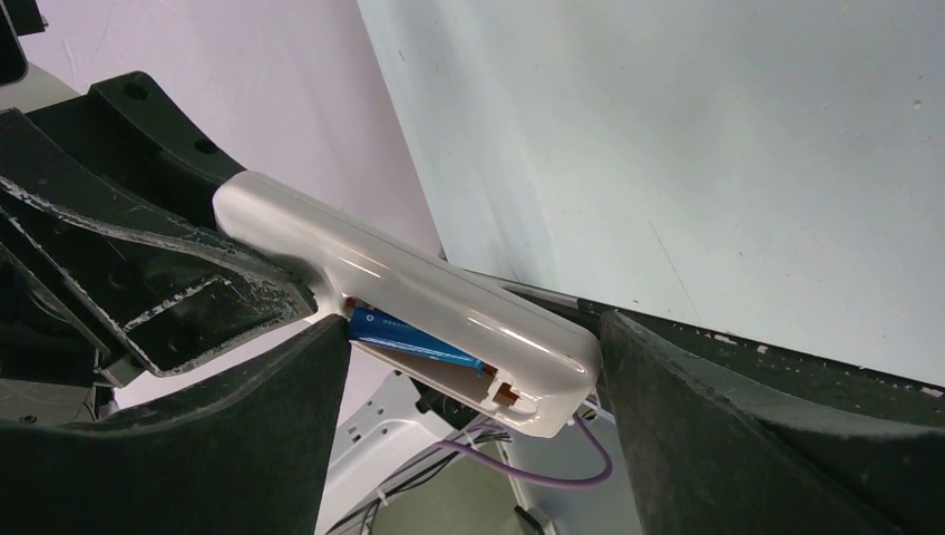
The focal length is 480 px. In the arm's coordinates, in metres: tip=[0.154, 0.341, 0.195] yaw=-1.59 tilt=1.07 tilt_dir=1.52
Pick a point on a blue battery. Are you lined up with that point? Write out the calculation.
Blue battery: pixel (376, 329)
Spot straight below the gripper: (829, 162)
Offset right in the image ≈ -0.011 m
Offset up in the image ≈ 0.003 m
Image right, in the arm's axes = (cos(yaw), sin(yaw)) = (cos(-1.59), sin(-1.59)) = (-0.019, -1.000)
Image up, in the arm's axes = (-sin(yaw), cos(yaw)) = (1.000, -0.019)
Move = offset right × image right + offset up × image up = -0.011 × (-0.019, -1.000) + 0.003 × (1.000, -0.019) = (0.003, 0.011) m
Target = tip + move = (0.154, 0.341) + (0.003, 0.011) = (0.157, 0.352) m
Distance to move = √(0.003² + 0.011²) = 0.011 m
Lined up (within 0.02 m)? 0.011 < 0.02, so yes
